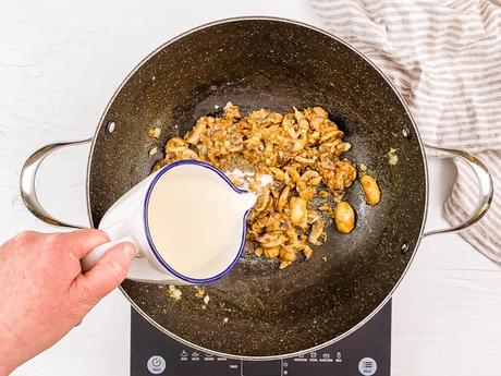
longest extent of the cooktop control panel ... 24.2 cm.
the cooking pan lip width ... 30.0 cm.
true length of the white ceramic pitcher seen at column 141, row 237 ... 14.1 cm.
